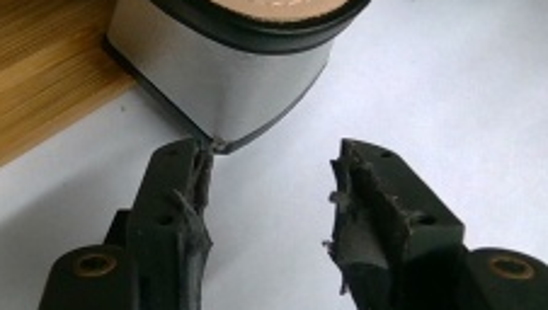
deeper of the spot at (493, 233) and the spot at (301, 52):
The spot at (493, 233)
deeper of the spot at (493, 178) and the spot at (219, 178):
The spot at (493, 178)
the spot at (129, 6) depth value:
13.0 centimeters
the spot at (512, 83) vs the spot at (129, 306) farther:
The spot at (512, 83)
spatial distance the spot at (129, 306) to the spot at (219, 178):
9.2 centimeters
